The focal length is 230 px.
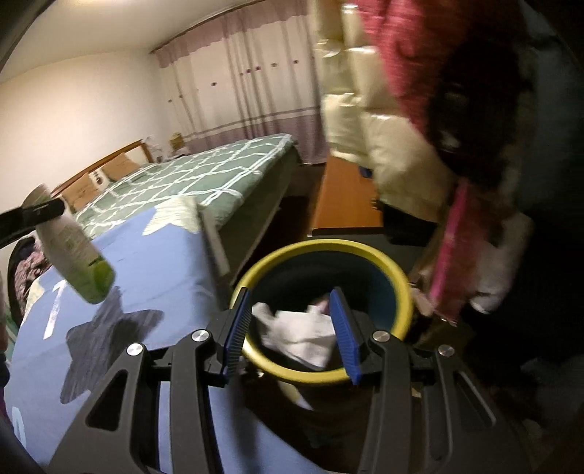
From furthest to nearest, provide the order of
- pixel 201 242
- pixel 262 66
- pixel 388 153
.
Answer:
pixel 262 66, pixel 201 242, pixel 388 153

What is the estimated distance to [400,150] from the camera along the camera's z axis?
20.5cm

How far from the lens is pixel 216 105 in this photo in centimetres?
270.2

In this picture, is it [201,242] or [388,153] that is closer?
[388,153]

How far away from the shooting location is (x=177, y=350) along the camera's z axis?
2.57 inches

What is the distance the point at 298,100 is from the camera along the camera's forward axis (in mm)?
2492

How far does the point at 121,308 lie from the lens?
0.245m

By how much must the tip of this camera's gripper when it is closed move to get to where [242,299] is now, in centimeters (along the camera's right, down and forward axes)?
(-2.4, -0.7, -2.4)

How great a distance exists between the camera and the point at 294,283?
15.40 inches

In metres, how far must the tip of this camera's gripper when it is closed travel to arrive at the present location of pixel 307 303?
0.301

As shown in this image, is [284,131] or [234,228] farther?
[284,131]

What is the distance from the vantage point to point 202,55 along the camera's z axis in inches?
88.20

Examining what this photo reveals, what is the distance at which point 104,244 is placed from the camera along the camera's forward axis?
0.414 m

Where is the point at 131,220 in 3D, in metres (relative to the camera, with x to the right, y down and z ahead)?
(-0.388, -0.043, 0.450)

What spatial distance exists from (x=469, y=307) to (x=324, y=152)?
2862mm

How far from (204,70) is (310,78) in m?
1.551

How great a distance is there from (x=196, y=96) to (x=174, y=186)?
2.273m

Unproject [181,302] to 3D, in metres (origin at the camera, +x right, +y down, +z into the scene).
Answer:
(-0.132, 0.078, 0.244)

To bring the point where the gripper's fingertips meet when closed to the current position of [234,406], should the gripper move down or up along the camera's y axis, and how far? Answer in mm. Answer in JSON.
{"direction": "down", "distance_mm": 106}

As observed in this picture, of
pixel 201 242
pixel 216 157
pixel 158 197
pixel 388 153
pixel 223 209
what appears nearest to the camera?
pixel 388 153

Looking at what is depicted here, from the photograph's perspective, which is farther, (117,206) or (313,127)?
(313,127)

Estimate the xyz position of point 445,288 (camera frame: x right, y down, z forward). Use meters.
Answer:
(0.165, 0.053, 0.192)

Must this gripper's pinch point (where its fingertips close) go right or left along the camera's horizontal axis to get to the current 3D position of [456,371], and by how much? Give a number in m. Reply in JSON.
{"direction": "right", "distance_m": 0.056}

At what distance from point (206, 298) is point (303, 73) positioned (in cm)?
295.5

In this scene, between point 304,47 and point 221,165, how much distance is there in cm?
204.9

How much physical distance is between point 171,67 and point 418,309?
4.048m

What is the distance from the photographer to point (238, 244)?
107.7 centimetres
